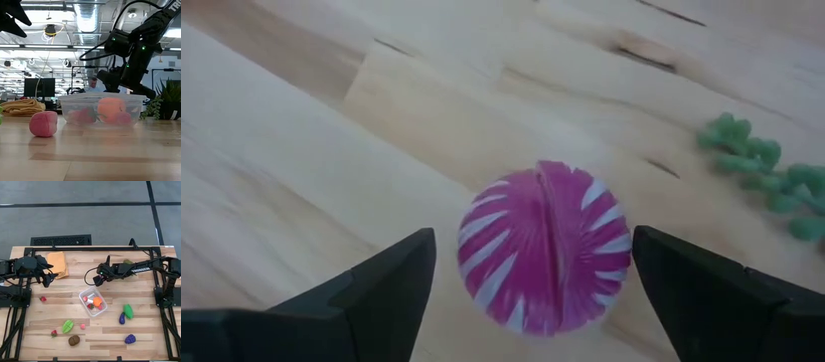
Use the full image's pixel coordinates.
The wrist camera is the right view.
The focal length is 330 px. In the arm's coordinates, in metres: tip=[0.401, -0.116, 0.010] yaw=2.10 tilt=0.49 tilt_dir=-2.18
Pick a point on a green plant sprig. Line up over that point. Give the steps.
Green plant sprig: at (764, 165)
Where the gripper would land: (536, 238)
Gap right in the image: about 0.076 m
Gap up in the image: about 0.025 m
Image right, in the arm's axes = (cos(yaw), sin(yaw)) = (cos(2.10), sin(2.10)) = (-0.505, 0.863)
Image up, in the arm's axes = (-sin(yaw), cos(yaw)) = (-0.863, -0.505)
Move = gap right * image right + gap up * image up = 0.076 * (-0.505, 0.863) + 0.025 * (-0.863, -0.505) = (-0.060, 0.053) m
New position = tip + move = (0.401, -0.116) + (-0.060, 0.053) = (0.341, -0.063) m
Distance to move = sqrt((-0.060)^2 + 0.053^2) = 0.080 m
Lined up before the move (within 0.02 m)? 0.080 >= 0.02, so no
